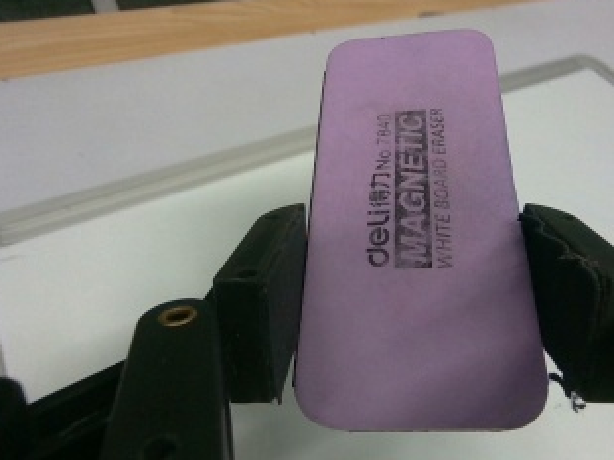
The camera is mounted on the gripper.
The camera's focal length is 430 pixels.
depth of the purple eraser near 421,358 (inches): 3.4
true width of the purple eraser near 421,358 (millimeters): 48
